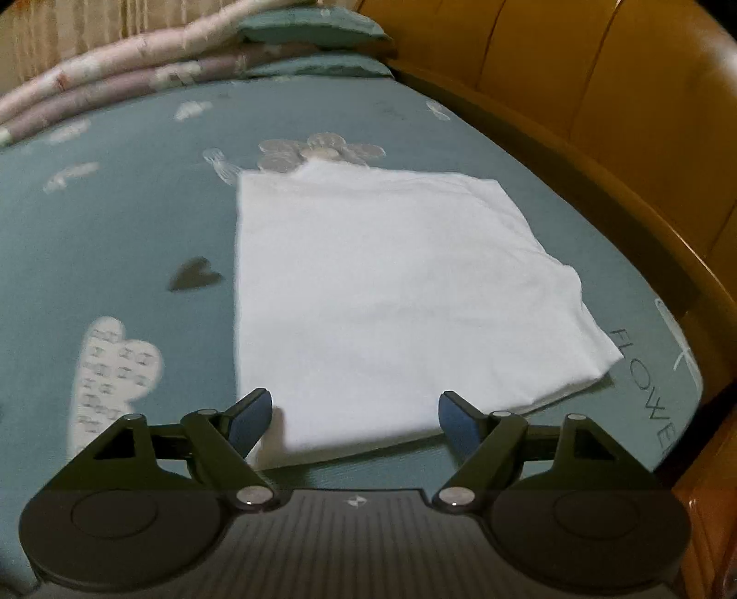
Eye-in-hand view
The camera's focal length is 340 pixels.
(1) Depth order question: does the point near (382,286) come after the spot at (550,66) going away from the camera? Write 1 for yes and 0 for no.
Solution: 0
(2) Please determine how far apart the spot at (617,267) and the point near (382,286) are.
Solution: about 26.6 cm
(3) How far is it from the spot at (497,391) over to the spot at (262,34)?
Solution: about 105.9 cm
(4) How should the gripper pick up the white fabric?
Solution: Pinch an edge or corner and lift gently.
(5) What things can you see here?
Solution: A white cloth, a blue-green patterned bed sheet, teal pillows, rolled floral bedding, a brown headboard or bed side, and a black gripper.
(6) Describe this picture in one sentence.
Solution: A two-fingered black gripper is positioned over a white cloth lying on a bed with a blue-green patterned sheet, with pillows and rolled-up bedding at the far end.
